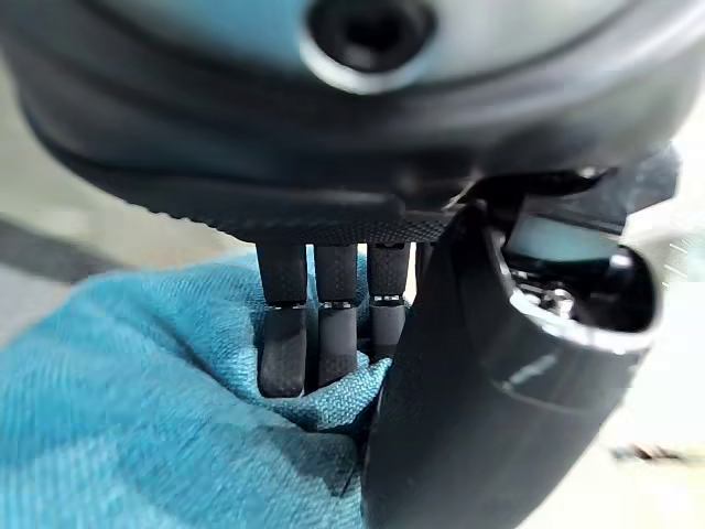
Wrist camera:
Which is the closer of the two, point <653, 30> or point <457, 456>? Point <653, 30>
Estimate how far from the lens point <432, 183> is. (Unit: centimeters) 6.4 cm
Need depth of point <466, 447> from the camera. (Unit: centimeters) 7.0 cm
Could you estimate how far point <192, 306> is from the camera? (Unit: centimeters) 10.1 cm
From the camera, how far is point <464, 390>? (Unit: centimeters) 6.6 cm
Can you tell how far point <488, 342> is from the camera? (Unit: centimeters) 6.1 cm
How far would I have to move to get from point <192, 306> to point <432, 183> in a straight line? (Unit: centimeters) 8.0 cm
